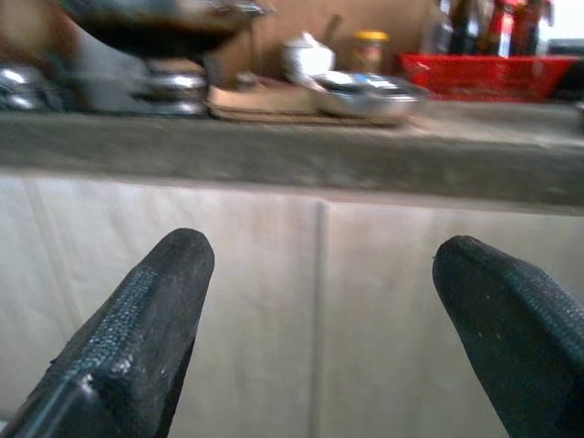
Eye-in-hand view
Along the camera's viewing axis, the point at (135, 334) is 0.060 meters out.
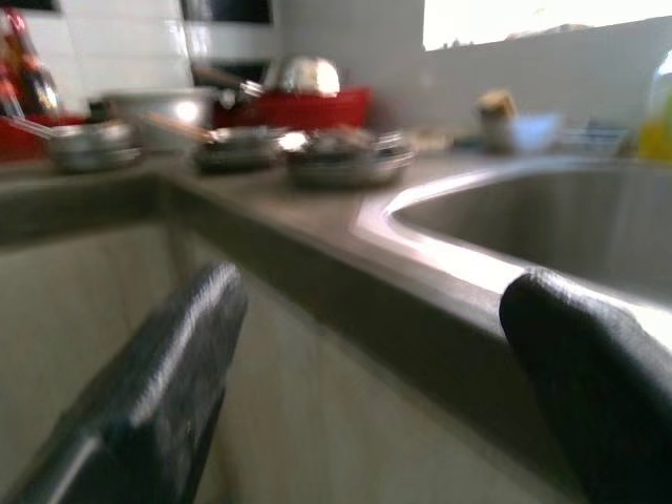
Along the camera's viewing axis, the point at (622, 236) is 0.627 meters out.
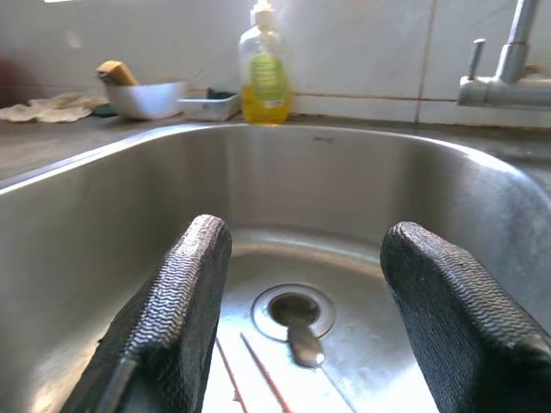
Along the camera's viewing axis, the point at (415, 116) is 0.476 meters out.
